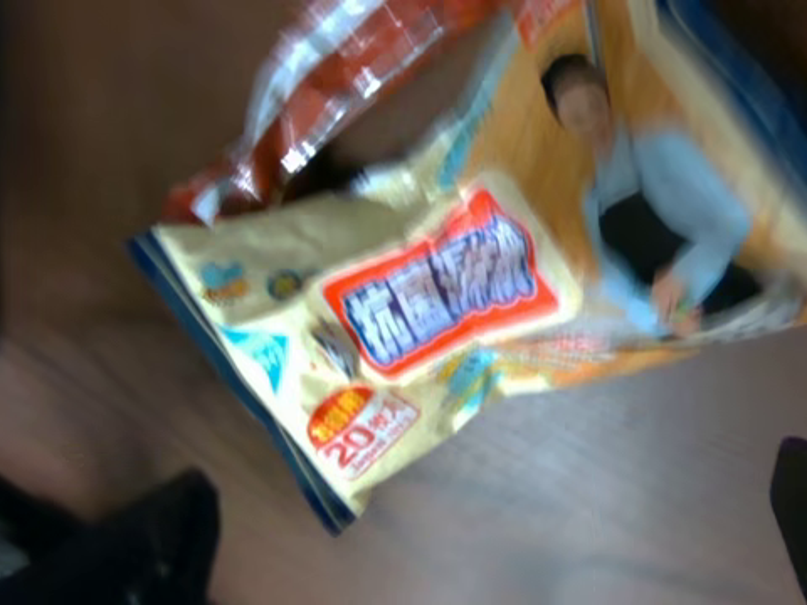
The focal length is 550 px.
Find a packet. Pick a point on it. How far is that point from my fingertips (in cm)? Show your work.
Where the fingertips would meet: pixel (478, 500), depth ≈ 9.5 cm
Packet: pixel (606, 227), depth ≈ 14.0 cm
Ahead = object depth − fingertip depth = 14.0 − 9.5 = 4.5 cm
Right of the fingertips ≈ 3.3 cm
Down from the fingertips ≈ -5.3 cm
Distance = √(ahead² + right² + down²) = √(4.5² + 3.3² + (-5.3)²) = 7.7 cm
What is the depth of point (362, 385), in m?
0.189
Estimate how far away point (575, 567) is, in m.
0.239
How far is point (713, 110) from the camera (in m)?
0.142
